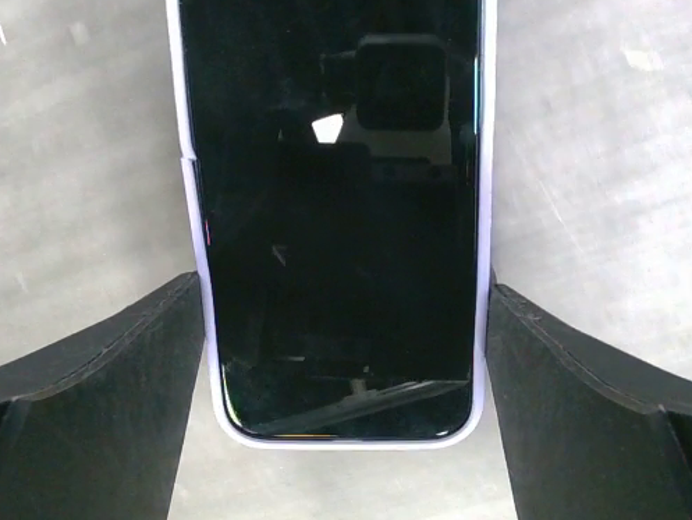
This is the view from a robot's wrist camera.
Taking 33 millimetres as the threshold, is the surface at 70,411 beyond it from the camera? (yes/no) Yes
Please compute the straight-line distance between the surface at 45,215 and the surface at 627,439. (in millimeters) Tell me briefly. From the surface at 45,215 to the surface at 627,439 it is 153 millimetres.
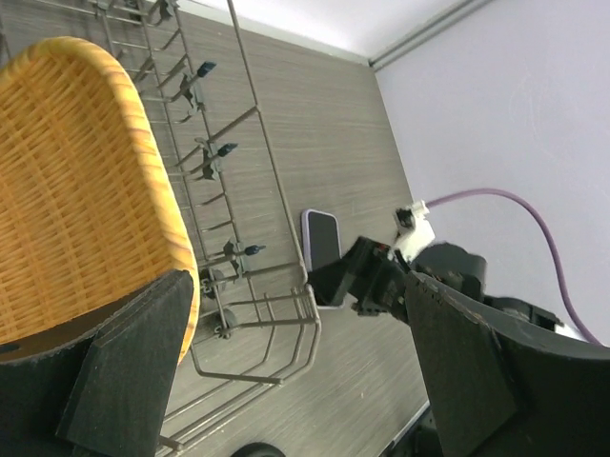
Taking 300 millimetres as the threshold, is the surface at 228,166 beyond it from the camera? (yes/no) Yes
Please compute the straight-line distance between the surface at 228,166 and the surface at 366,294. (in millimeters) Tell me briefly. From the surface at 228,166 to the surface at 366,294 it is 248 millimetres.
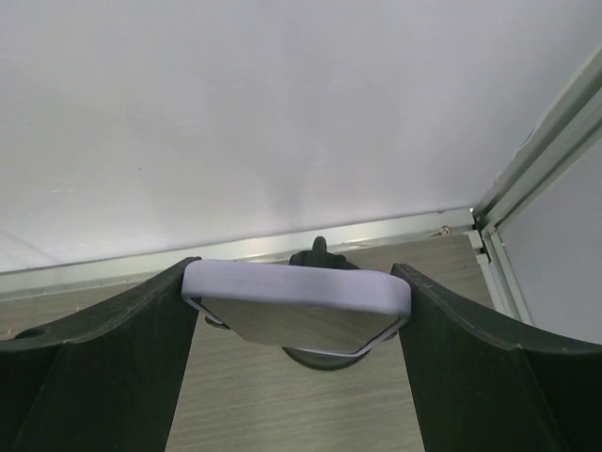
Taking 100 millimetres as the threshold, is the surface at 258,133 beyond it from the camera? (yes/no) Yes
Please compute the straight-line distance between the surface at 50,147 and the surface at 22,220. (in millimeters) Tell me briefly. From the surface at 50,147 to the surface at 22,220 it is 122 millimetres.
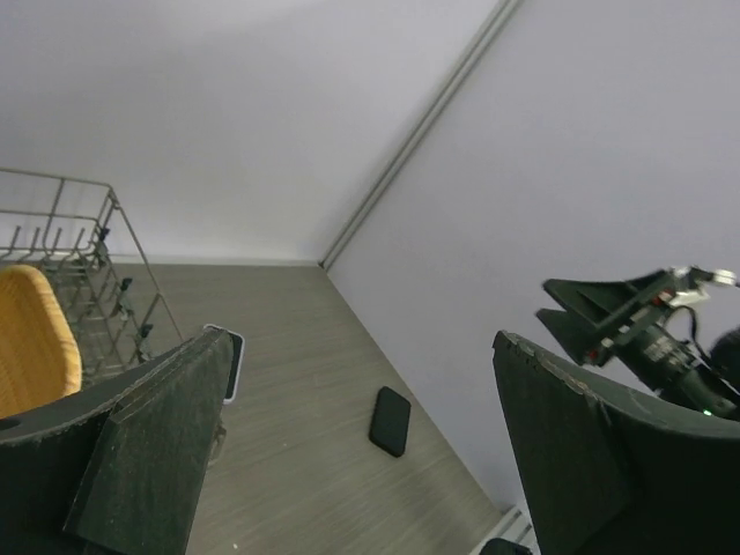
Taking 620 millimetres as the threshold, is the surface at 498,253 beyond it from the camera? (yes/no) Yes
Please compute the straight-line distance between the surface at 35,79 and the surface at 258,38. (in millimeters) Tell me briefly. From the surface at 35,79 to the surface at 258,38 it is 296 millimetres.
